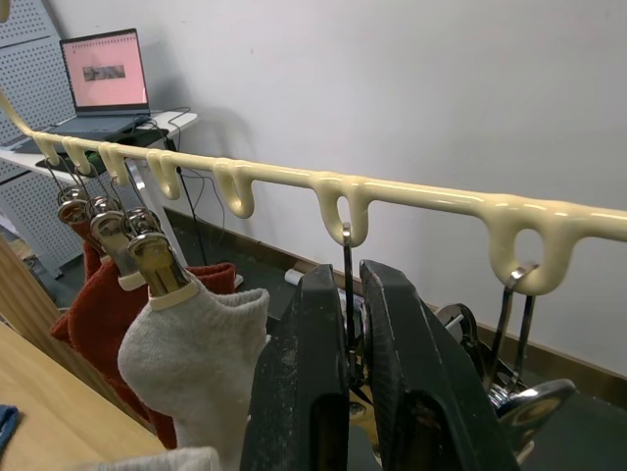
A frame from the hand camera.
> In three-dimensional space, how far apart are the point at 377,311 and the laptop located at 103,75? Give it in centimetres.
129.0 centimetres
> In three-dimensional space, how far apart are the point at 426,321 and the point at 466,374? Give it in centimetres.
1.2 centimetres
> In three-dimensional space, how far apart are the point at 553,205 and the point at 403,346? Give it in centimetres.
5.1 centimetres
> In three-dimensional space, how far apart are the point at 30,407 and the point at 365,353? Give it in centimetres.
38.6 centimetres
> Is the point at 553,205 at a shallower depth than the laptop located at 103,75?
yes
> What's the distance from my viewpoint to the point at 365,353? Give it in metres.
0.080 metres
